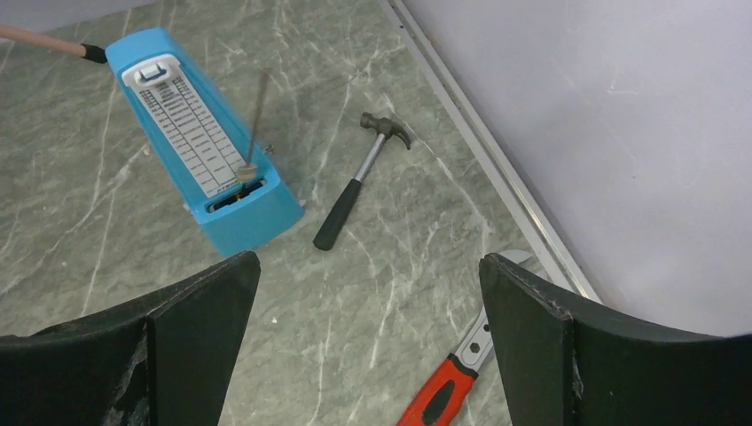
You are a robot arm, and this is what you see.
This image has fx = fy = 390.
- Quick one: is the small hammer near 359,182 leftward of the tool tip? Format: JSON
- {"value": true}
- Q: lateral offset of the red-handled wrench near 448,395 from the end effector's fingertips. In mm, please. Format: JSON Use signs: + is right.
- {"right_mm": 59}
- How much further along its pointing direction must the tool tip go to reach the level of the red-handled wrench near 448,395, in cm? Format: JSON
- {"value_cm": 0.6}
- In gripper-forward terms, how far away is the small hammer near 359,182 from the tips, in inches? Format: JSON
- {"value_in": 8.0}
